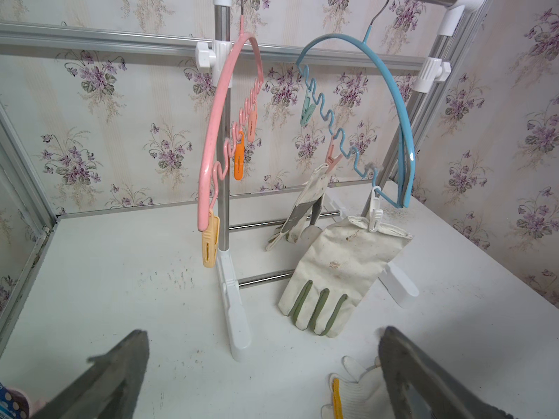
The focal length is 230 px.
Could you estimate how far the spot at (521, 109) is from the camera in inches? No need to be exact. approx. 27 inches
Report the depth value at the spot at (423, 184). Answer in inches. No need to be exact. approx. 37 inches
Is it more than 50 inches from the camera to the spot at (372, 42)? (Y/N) N
